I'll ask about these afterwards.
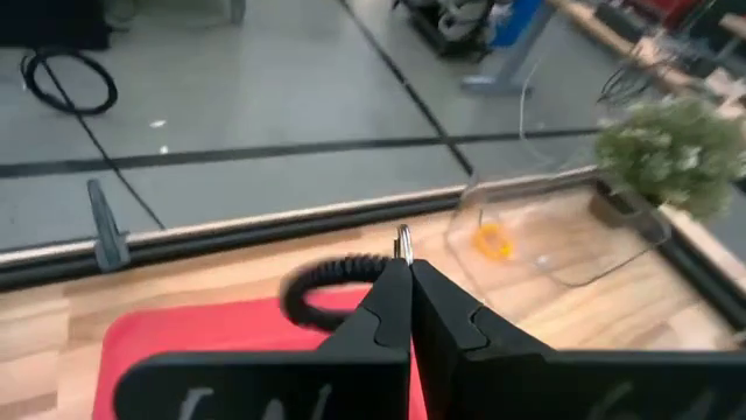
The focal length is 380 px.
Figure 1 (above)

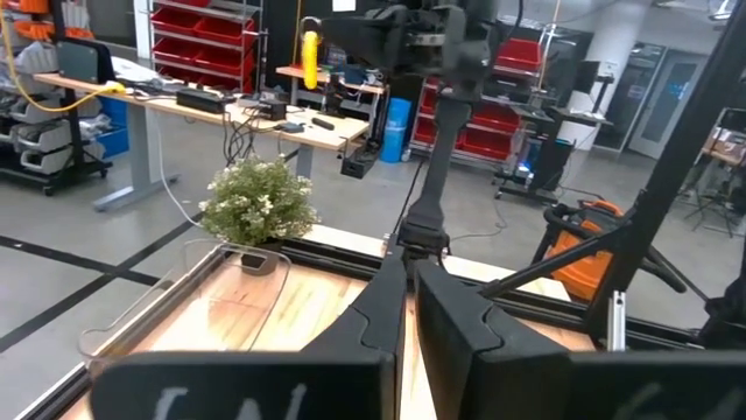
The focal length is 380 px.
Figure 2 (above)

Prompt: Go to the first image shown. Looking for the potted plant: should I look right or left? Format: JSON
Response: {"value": "right"}

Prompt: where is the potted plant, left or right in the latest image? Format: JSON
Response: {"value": "left"}

